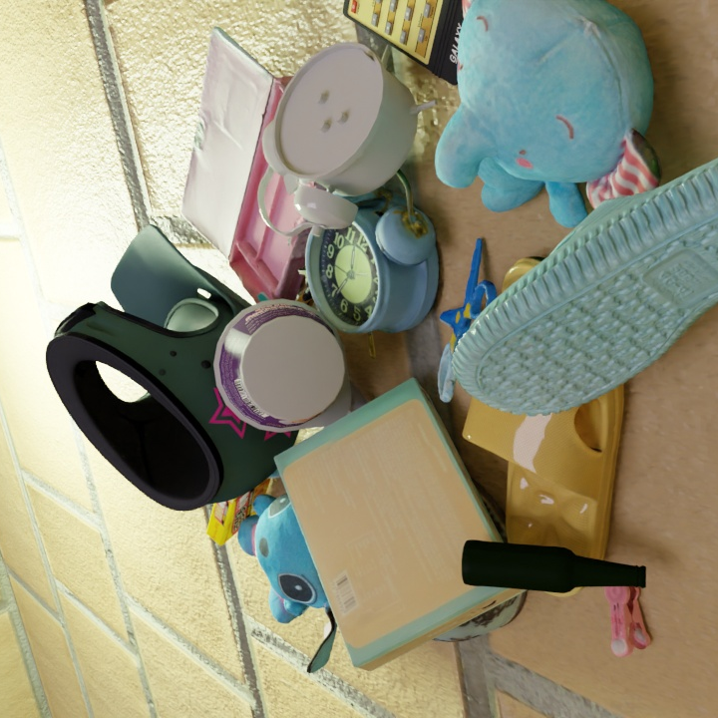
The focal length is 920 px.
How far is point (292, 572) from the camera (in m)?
0.94
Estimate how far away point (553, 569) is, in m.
0.62
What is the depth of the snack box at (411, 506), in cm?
73.7
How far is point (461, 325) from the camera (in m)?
0.68
